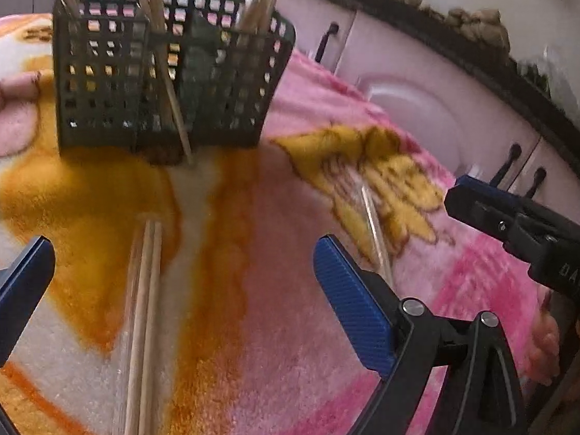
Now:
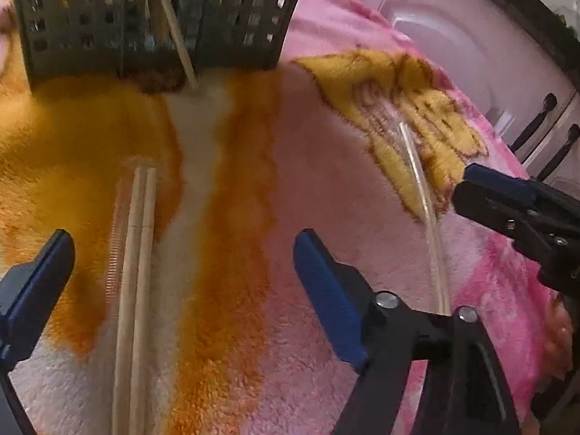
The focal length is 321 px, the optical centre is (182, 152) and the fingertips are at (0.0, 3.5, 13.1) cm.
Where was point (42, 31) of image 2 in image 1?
[73, 110]
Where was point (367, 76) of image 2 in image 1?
[335, 150]
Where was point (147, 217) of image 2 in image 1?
[155, 257]
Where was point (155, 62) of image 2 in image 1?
[161, 141]
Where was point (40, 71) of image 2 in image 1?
[69, 142]
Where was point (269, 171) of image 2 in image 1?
[248, 226]
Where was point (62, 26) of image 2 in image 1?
[89, 107]
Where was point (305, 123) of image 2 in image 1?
[278, 190]
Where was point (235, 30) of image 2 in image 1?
[224, 115]
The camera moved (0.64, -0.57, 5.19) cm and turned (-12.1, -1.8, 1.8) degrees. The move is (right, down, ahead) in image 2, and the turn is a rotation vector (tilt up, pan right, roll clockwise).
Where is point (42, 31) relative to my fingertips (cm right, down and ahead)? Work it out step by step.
Same point in image 1: (73, 110)
Lens distortion: too large to triangulate
Estimated depth ≈ 16.1 cm
Right of the camera ≈ -8.0 cm
Down from the camera ≈ -6.9 cm
From the fingertips = (right, down, depth) - fingertips = (-8.0, -6.9, 16.1) - (0.0, 3.5, 13.1) = (-8.0, -10.4, 3.0) cm
Between the fingers? no
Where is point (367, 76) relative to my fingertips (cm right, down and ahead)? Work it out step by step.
Same point in image 1: (335, 150)
Lens distortion: too large to triangulate
Estimated depth ≈ 23.2 cm
Right of the camera ≈ 15.6 cm
Down from the camera ≈ -6.4 cm
From the fingertips = (right, down, depth) - fingertips = (15.6, -6.4, 23.2) - (0.0, 3.5, 13.1) = (15.6, -9.9, 10.1) cm
Between the fingers? no
